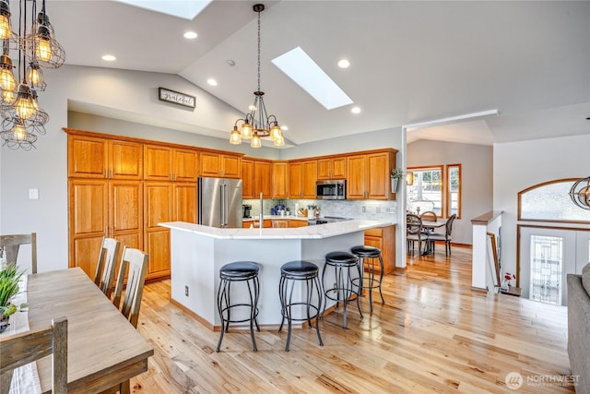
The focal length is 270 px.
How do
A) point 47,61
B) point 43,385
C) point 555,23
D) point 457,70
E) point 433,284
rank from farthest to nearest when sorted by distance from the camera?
1. point 433,284
2. point 457,70
3. point 555,23
4. point 47,61
5. point 43,385

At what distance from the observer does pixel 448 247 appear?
655cm

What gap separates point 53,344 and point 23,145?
12.6ft

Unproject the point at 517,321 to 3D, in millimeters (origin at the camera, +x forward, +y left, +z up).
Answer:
(3035, -2489, -1391)

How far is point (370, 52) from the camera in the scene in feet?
11.6

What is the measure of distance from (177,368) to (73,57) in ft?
12.4

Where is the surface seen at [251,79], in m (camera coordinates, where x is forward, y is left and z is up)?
(4.52, 0.73, 1.95)

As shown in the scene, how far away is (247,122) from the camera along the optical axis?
294 centimetres

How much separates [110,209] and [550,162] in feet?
26.1

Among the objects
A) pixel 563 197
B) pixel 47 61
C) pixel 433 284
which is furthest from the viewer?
pixel 563 197

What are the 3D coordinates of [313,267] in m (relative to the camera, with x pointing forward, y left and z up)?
(2.67, -0.19, -0.69)

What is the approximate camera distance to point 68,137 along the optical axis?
3584 millimetres

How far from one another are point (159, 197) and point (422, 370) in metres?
4.18

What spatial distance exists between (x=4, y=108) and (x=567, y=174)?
818cm

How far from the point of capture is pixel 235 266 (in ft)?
8.73

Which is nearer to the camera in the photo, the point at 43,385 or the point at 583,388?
the point at 43,385

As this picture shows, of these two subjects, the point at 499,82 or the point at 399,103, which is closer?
the point at 499,82

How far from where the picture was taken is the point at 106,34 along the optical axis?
297cm

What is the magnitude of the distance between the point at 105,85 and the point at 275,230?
10.6 ft

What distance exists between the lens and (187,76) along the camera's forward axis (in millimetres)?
4652

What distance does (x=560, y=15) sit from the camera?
2594 millimetres

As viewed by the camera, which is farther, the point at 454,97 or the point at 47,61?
the point at 454,97

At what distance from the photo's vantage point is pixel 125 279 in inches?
153
